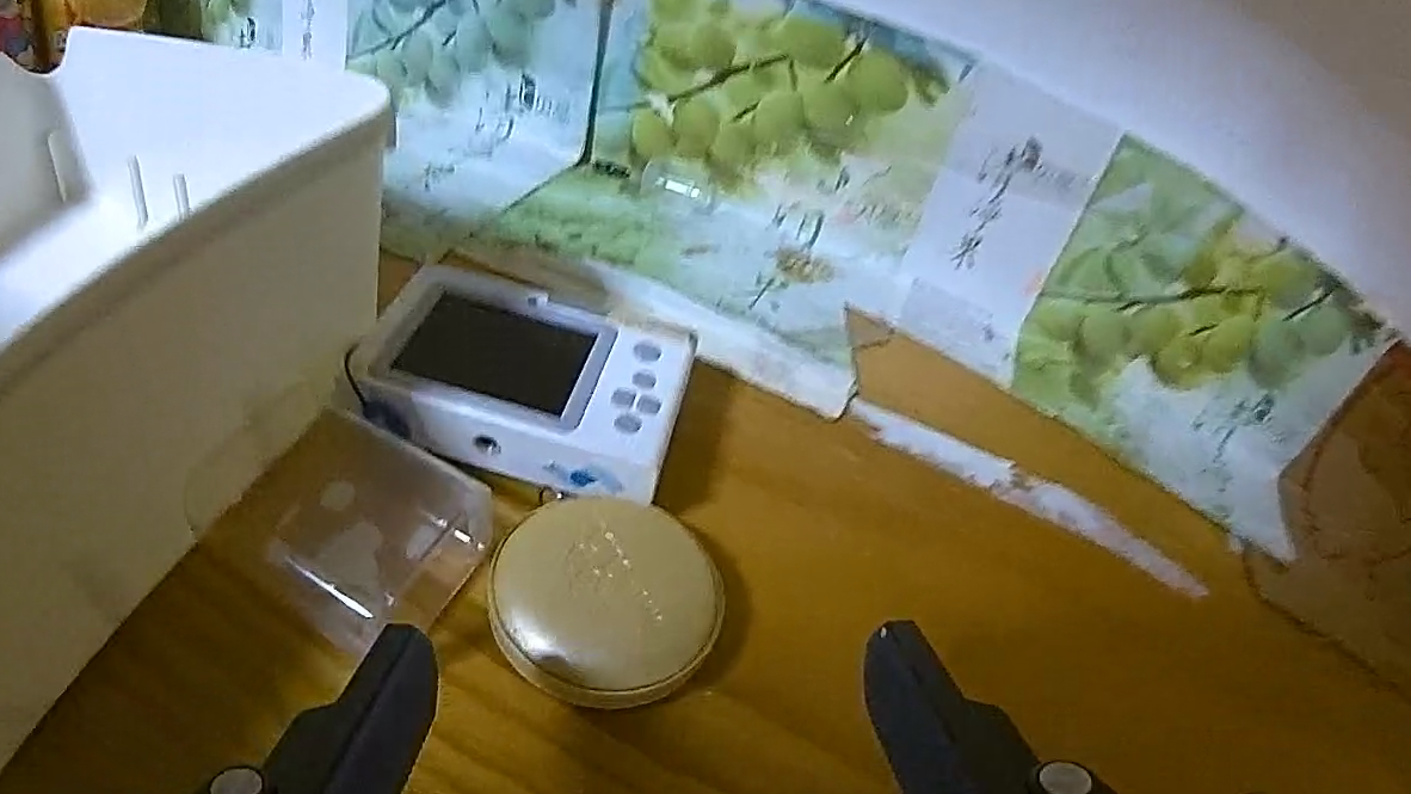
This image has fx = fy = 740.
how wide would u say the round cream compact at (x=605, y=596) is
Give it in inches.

2.1 in.

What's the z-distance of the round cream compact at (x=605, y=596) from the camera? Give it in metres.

0.164 m.

